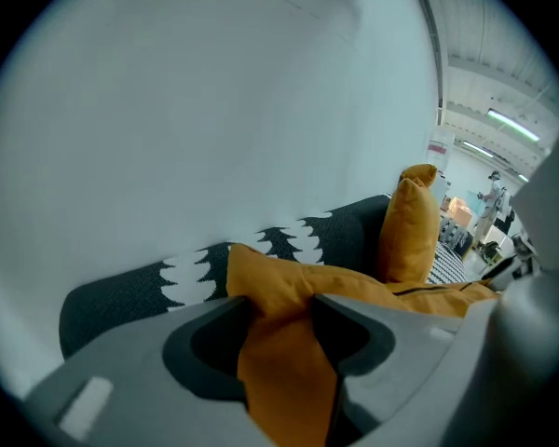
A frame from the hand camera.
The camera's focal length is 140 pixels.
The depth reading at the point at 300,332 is 8.4 cm.
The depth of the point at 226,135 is 10.1 cm.
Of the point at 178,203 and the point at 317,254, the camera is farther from the point at 317,254.
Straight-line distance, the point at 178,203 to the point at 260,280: 9.2 cm.
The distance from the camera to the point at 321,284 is 9.8 cm.
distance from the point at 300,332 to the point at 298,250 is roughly 9.7 cm
